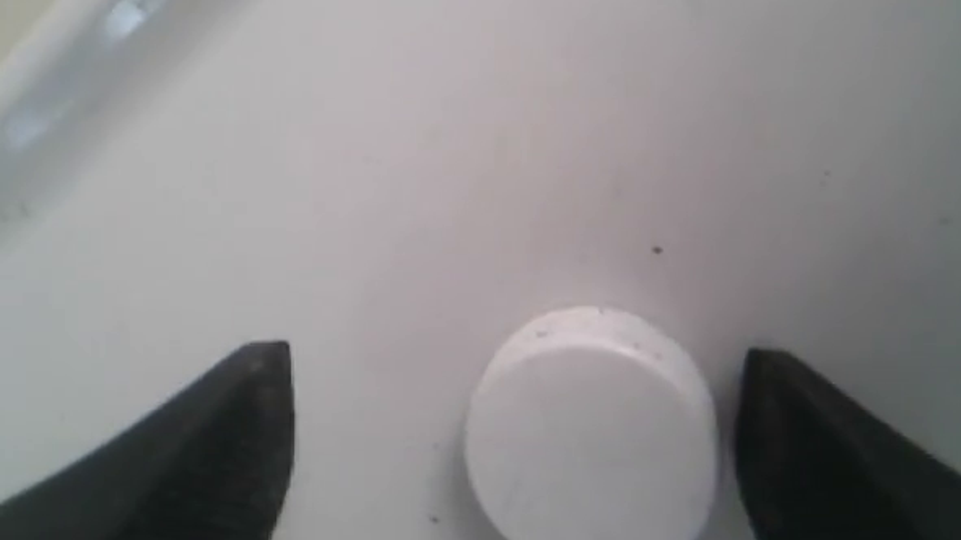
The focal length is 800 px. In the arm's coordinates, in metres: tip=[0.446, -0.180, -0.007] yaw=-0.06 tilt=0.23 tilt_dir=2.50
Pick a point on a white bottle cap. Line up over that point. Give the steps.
White bottle cap: at (589, 444)
Where the gripper would land: (536, 384)
Offset right in the image ≈ 0.009 m
Offset up in the image ≈ -0.010 m
Image right, in the arm's axes = (cos(yaw), sin(yaw)) = (cos(-0.06), sin(-0.06)) = (0.998, -0.060)
Image up, in the arm's axes = (-sin(yaw), cos(yaw)) = (0.060, 0.998)
Move = offset right × image right + offset up × image up = 0.009 × (0.998, -0.060) + (-0.010) × (0.060, 0.998) = (0.008, -0.011) m
Target = tip + move = (0.446, -0.180) + (0.008, -0.011) = (0.454, -0.191) m
Length of the move = √(0.008² + (-0.011)²) = 0.014 m
Already lined up (within 0.02 m)? 0.014 < 0.02, so yes
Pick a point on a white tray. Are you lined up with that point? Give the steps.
White tray: at (490, 82)
Where the gripper would land: (536, 384)
Offset right in the image ≈ -0.011 m
Offset up in the image ≈ 0.045 m
Image right, in the arm's axes = (cos(yaw), sin(yaw)) = (cos(-0.06), sin(-0.06)) = (0.998, -0.060)
Image up, in the arm's axes = (-sin(yaw), cos(yaw)) = (0.060, 0.998)
Move = offset right × image right + offset up × image up = -0.011 × (0.998, -0.060) + 0.045 × (0.060, 0.998) = (-0.008, 0.046) m
Target = tip + move = (0.446, -0.180) + (-0.008, 0.046) = (0.438, -0.134) m
Length of the move = √((-0.008)² + 0.046²) = 0.047 m
Lined up (within 0.02 m)? 0.047 ≥ 0.02, so no
